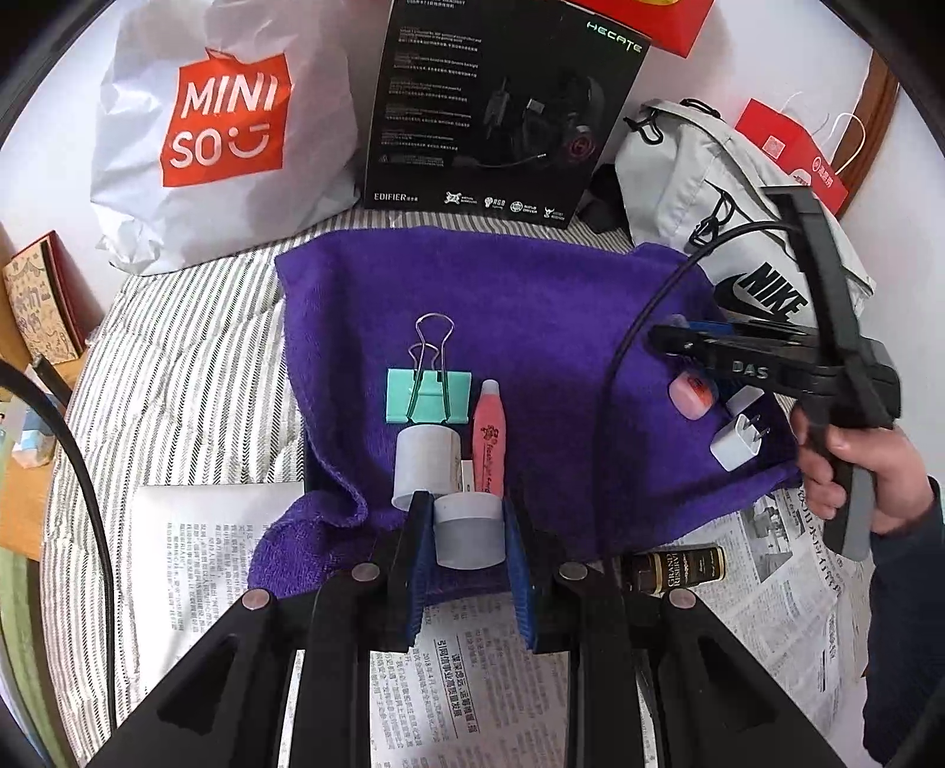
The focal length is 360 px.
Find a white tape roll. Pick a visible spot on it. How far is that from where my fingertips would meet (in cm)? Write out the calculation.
Where the fingertips would meet: pixel (466, 505), depth ≈ 13.1 cm
White tape roll: pixel (426, 465), depth ≈ 14.3 cm
Forward = object depth − fingertip depth = 14.3 − 13.1 = 1.2 cm
Right of the fingertips ≈ -1.6 cm
Down from the fingertips ≈ -1.3 cm
Distance = √(forward² + right² + down²) = √(1.2² + (-1.6)² + (-1.3)²) = 2.4 cm
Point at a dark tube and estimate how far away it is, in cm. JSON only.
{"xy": [675, 570], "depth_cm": 15.8}
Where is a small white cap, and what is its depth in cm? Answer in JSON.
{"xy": [469, 530], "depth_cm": 10.8}
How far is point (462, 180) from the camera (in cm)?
27.8
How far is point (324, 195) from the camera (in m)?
0.24
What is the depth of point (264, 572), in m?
0.10
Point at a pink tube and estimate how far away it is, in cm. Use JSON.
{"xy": [489, 436], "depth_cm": 17.3}
